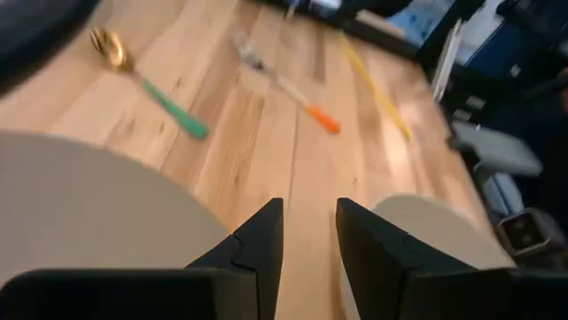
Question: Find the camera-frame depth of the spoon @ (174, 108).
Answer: About 12.1 inches.

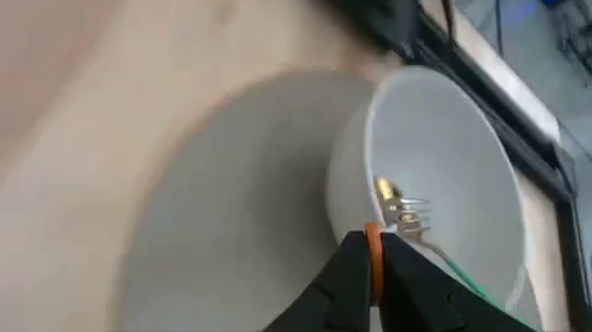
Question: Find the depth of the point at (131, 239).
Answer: About 7.8 inches.

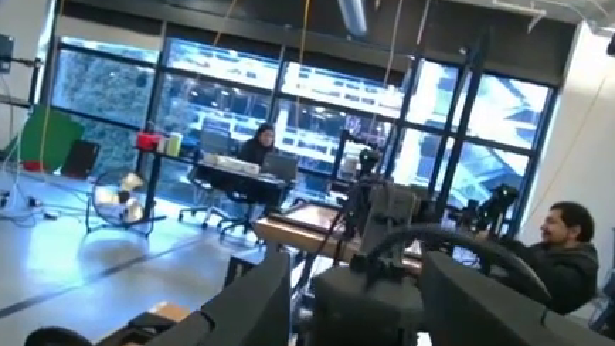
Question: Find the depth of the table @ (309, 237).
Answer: About 82.0 inches.

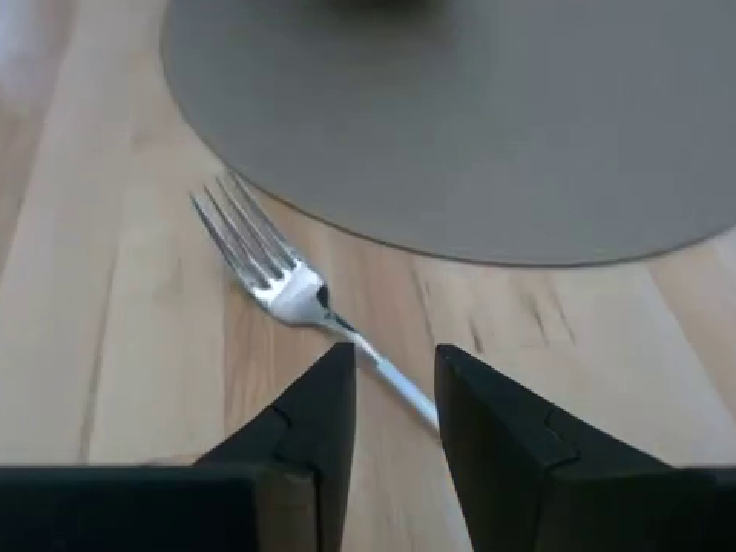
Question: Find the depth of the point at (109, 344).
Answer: About 7.1 inches.

